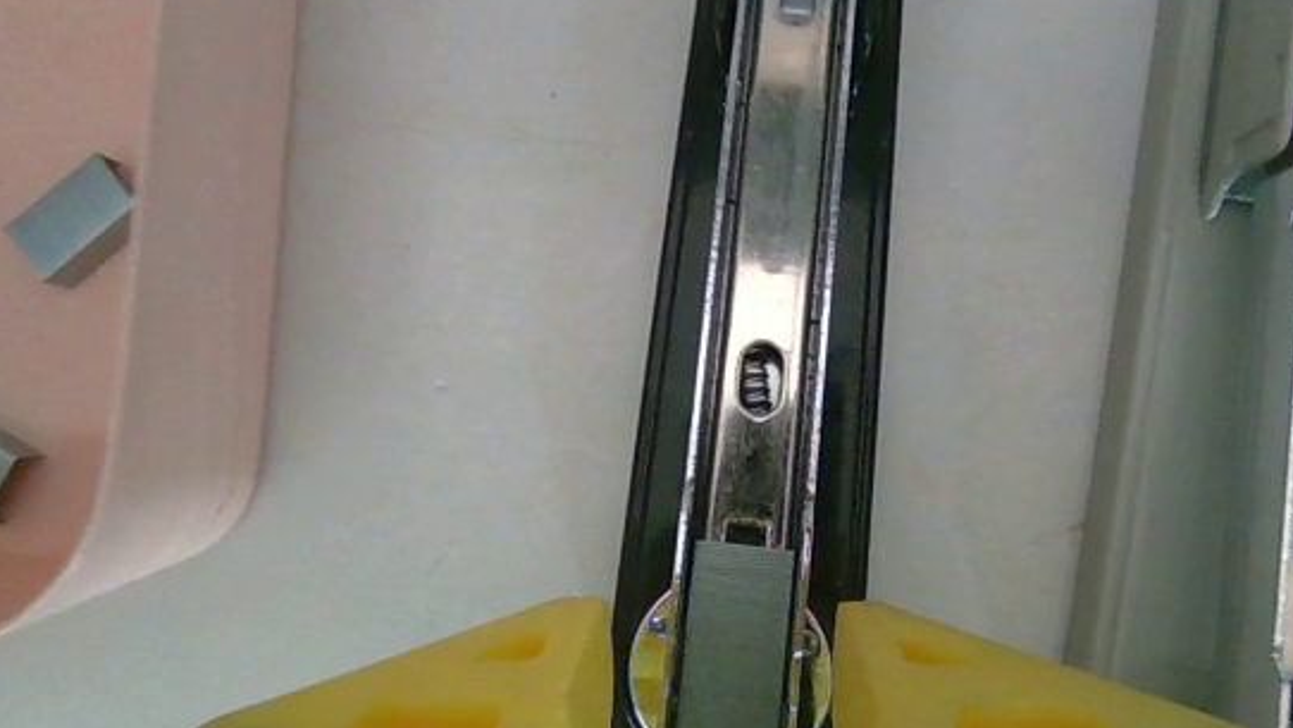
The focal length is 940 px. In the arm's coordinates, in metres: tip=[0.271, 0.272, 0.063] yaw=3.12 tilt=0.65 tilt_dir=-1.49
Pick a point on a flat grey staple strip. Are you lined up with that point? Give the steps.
Flat grey staple strip: pixel (733, 695)
Spot straight below the gripper: (734, 623)
Offset right in the picture ≈ 0.000 m
Offset up in the picture ≈ -0.008 m
Picture right, in the arm's axes = (cos(yaw), sin(yaw)) = (cos(3.12), sin(3.12)) = (-1.000, 0.022)
Picture up, in the arm's axes = (-sin(yaw), cos(yaw)) = (-0.022, -1.000)
Move = offset right × picture right + offset up × picture up = 0.000 × (-1.000, 0.022) + (-0.008) × (-0.022, -1.000) = (0.000, 0.008) m
New position = tip + move = (0.271, 0.272) + (0.000, 0.008) = (0.271, 0.280) m
Distance to move = √(0.000² + 0.008²) = 0.008 m
Lined up (within 0.02 m)? 0.008 < 0.02, so yes
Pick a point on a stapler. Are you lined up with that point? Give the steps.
Stapler: pixel (776, 170)
Spot straight below the gripper: (734, 623)
Offset right in the picture ≈ 0.006 m
Offset up in the picture ≈ 0.056 m
Picture right, in the arm's axes = (cos(yaw), sin(yaw)) = (cos(3.12), sin(3.12)) = (-1.000, 0.022)
Picture up, in the arm's axes = (-sin(yaw), cos(yaw)) = (-0.022, -1.000)
Move = offset right × picture right + offset up × picture up = 0.006 × (-1.000, 0.022) + 0.056 × (-0.022, -1.000) = (-0.007, -0.056) m
New position = tip + move = (0.271, 0.272) + (-0.007, -0.056) = (0.264, 0.216) m
Distance to move = √((-0.007)² + (-0.056)²) = 0.056 m
Lined up (within 0.02 m)? 0.056 ≥ 0.02, so no
